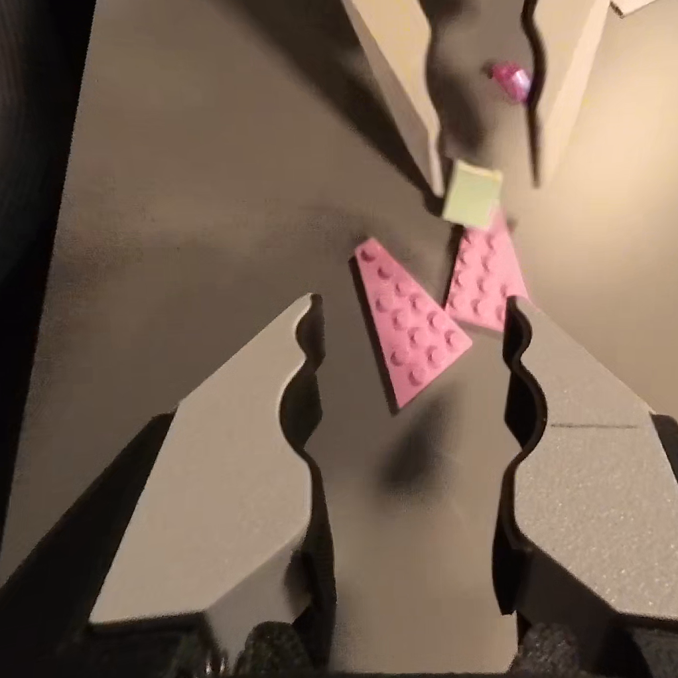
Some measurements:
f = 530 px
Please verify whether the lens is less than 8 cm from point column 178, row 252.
No.
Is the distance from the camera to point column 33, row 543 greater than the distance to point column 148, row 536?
Yes.
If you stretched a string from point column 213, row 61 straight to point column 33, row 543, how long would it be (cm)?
Around 16.4 cm.
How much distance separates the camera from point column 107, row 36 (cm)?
Approximately 20.5 cm.
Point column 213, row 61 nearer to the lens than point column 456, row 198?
No.
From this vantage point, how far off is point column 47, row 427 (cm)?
About 16.4 cm.
